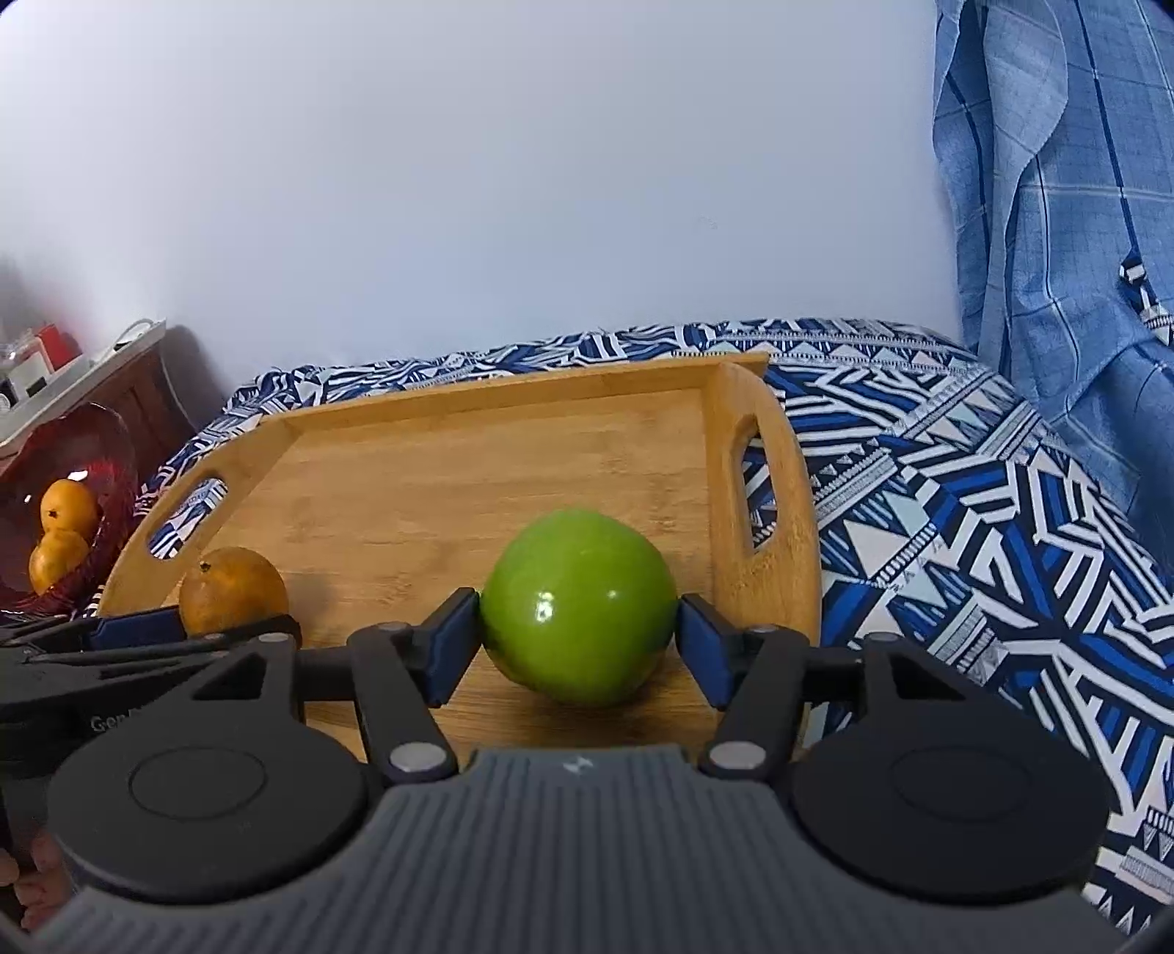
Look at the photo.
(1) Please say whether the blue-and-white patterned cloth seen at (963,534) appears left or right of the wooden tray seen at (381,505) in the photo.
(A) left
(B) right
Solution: B
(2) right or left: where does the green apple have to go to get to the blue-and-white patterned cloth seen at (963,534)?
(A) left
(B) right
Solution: B
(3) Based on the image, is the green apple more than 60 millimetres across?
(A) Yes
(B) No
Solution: B
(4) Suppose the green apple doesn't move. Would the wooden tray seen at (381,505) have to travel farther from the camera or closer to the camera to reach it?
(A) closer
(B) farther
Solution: A
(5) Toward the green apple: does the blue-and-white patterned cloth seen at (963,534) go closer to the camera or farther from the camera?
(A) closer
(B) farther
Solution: A
